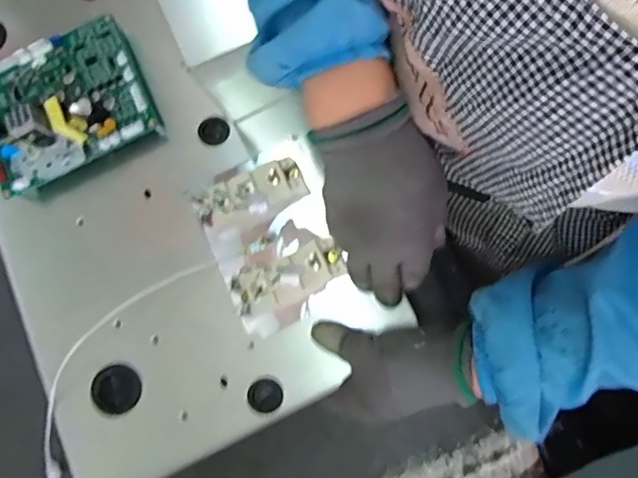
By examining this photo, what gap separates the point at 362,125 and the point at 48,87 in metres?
0.342

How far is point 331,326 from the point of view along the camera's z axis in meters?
0.430

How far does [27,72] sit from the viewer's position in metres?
0.506

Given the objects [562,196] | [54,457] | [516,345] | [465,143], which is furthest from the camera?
[54,457]

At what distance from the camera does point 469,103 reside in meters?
0.235

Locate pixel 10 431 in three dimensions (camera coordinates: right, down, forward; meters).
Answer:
(-0.307, 0.192, 0.571)

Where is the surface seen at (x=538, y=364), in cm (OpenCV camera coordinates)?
(14.7, 8.3, 33.2)

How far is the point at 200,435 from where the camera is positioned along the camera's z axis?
0.449m

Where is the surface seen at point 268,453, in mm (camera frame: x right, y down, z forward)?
(-43, 192, 486)

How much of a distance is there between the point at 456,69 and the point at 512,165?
5.5 cm

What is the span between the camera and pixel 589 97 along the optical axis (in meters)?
0.181

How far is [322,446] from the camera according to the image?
0.477 meters

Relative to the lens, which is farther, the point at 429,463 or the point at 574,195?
the point at 429,463

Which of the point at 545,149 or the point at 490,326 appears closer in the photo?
the point at 545,149

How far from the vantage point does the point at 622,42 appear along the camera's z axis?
161mm

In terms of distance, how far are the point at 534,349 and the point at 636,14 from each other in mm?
235

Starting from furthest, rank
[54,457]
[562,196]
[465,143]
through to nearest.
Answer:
[54,457]
[465,143]
[562,196]

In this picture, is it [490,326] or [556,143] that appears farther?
[490,326]

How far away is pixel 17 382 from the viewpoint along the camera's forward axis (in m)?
0.580

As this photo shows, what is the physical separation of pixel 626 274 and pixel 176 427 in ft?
1.208

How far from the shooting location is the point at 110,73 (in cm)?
48.8

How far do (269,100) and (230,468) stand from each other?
33.8 cm

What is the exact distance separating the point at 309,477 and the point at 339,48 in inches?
14.80
